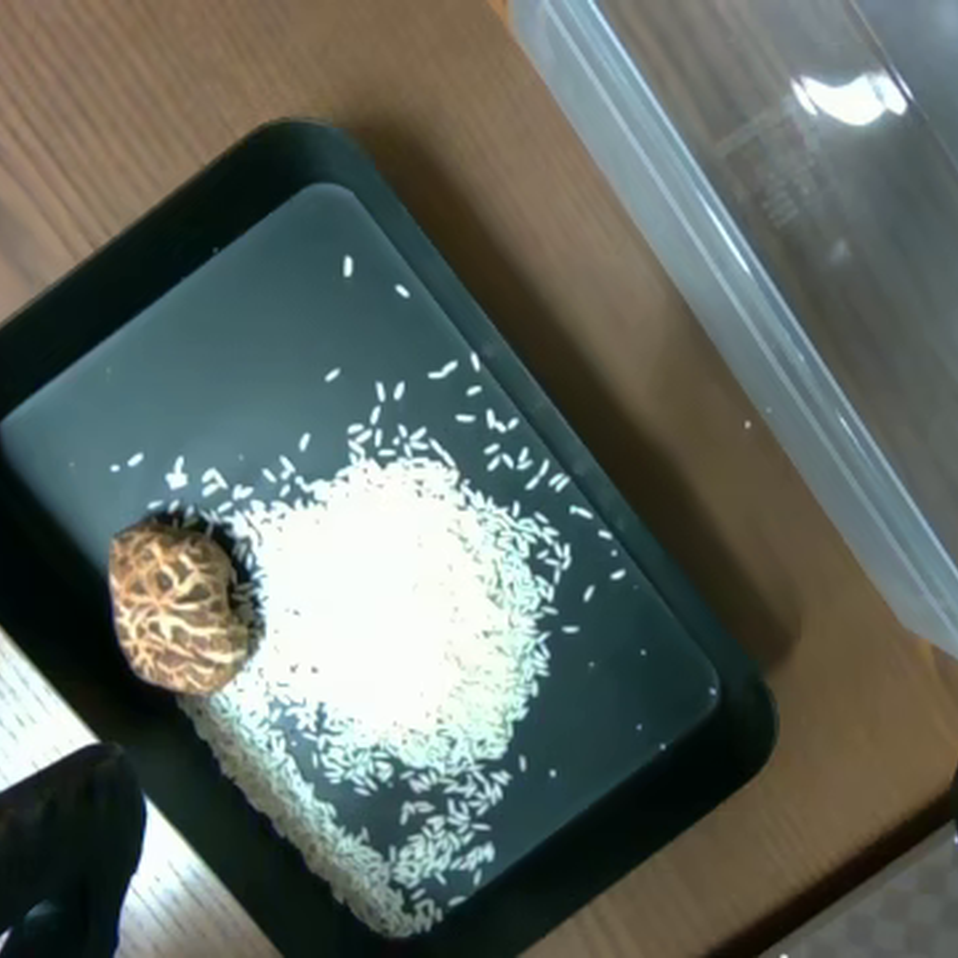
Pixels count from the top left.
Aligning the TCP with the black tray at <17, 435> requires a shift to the left.
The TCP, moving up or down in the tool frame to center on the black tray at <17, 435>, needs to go 5.1 centimeters down.
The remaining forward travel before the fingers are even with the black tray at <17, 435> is 21.7 centimeters.
